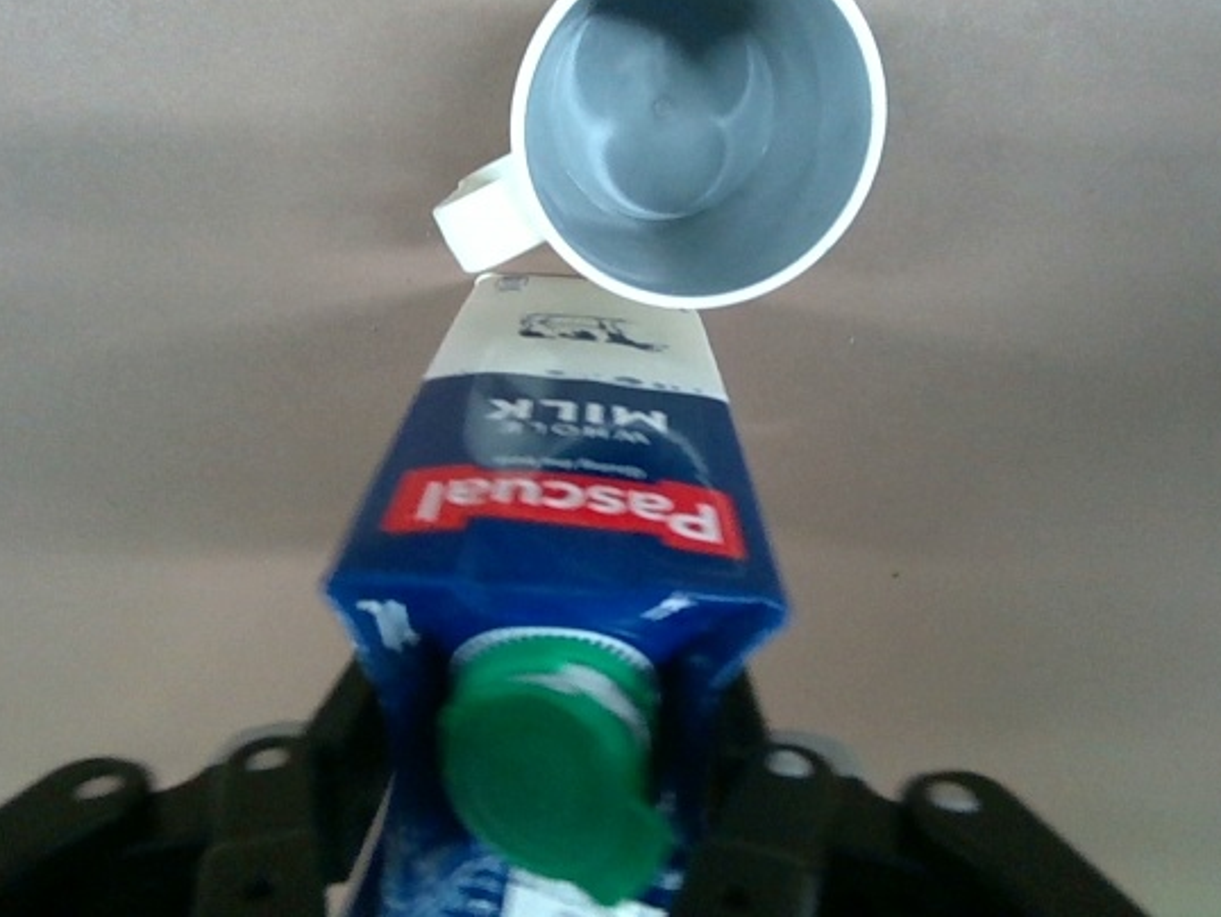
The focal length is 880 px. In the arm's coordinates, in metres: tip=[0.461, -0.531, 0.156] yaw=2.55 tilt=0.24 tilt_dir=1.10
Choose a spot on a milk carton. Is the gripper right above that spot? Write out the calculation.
Milk carton: at (566, 509)
Where the gripper would land: (551, 714)
Offset right in the picture ≈ 0.005 m
Offset up in the picture ≈ 0.049 m
Picture right, in the arm's axes = (cos(yaw), sin(yaw)) = (cos(2.55), sin(2.55)) = (-0.830, 0.558)
Picture up, in the arm's axes = (-sin(yaw), cos(yaw)) = (-0.558, -0.830)
Move = offset right * picture right + offset up * picture up = 0.005 * (-0.830, 0.558) + 0.049 * (-0.558, -0.830) = (-0.031, -0.038) m
New position = tip + move = (0.461, -0.531) + (-0.031, -0.038) = (0.430, -0.569) m
Length of the move = sqrt((-0.031)^2 + (-0.038)^2) = 0.049 m
Lined up (within 0.02 m)? 0.049 >= 0.02, so no
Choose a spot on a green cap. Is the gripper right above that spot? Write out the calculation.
Green cap: at (552, 766)
Where the gripper would land: (551, 714)
Offset right in the picture ≈ 0.003 m
Offset up in the picture ≈ 0.026 m, after correcting for the viewing angle (in raw pixels, the point is below the landing spot)
Picture right, in the arm's axes = (cos(yaw), sin(yaw)) = (cos(2.55), sin(2.55)) = (-0.830, 0.558)
Picture up, in the arm's axes = (-sin(yaw), cos(yaw)) = (-0.558, -0.830)
Move = offset right * picture right + offset up * picture up = 0.003 * (-0.830, 0.558) + 0.026 * (-0.558, -0.830) = (-0.017, -0.020) m
New position = tip + move = (0.461, -0.531) + (-0.017, -0.020) = (0.444, -0.551) m
Length of the move = sqrt((-0.017)^2 + (-0.020)^2) = 0.026 m
Lined up (within 0.02 m)? 0.026 >= 0.02, so no
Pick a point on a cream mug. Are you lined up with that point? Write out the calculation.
Cream mug: at (693, 112)
Where the gripper would land: (551, 714)
Offset right in the picture ≈ 0.045 m
Offset up in the picture ≈ 0.103 m
Picture right, in the arm's axes = (cos(yaw), sin(yaw)) = (cos(2.55), sin(2.55)) = (-0.830, 0.558)
Picture up, in the arm's axes = (-sin(yaw), cos(yaw)) = (-0.558, -0.830)
Move = offset right * picture right + offset up * picture up = 0.045 * (-0.830, 0.558) + 0.103 * (-0.558, -0.830) = (-0.095, -0.060) m
New position = tip + move = (0.461, -0.531) + (-0.095, -0.060) = (0.366, -0.591) m
Length of the move = sqrt((-0.095)^2 + (-0.060)^2) = 0.112 m
Lined up (within 0.02 m)? 0.112 >= 0.02, so no
